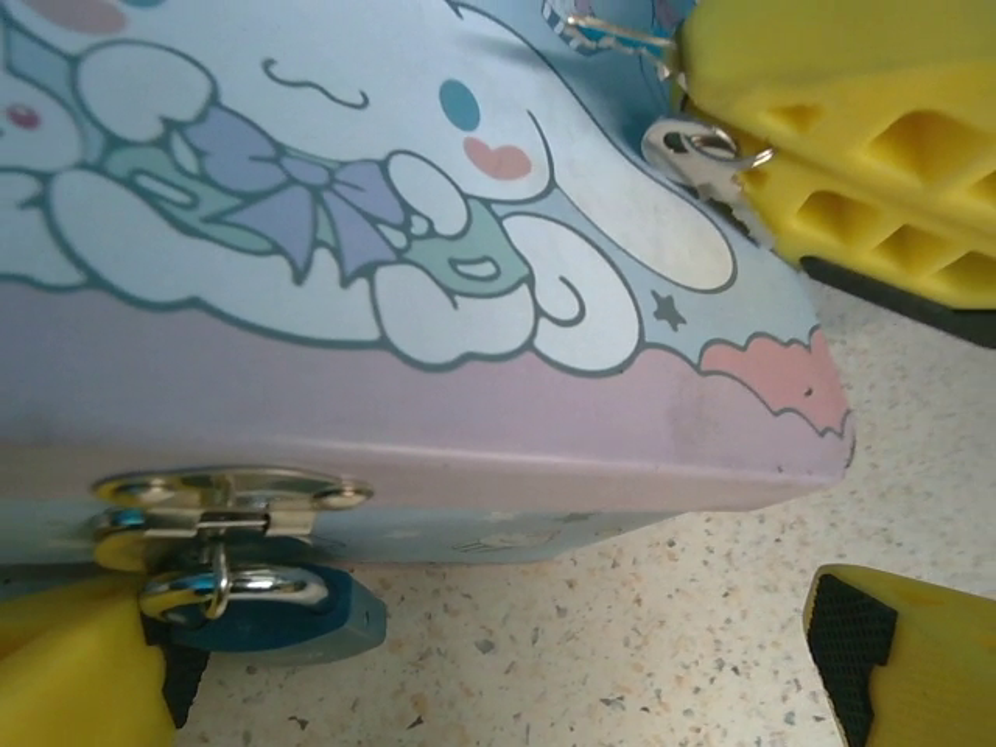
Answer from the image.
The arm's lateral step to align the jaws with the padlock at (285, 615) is 0.03 m to the left.
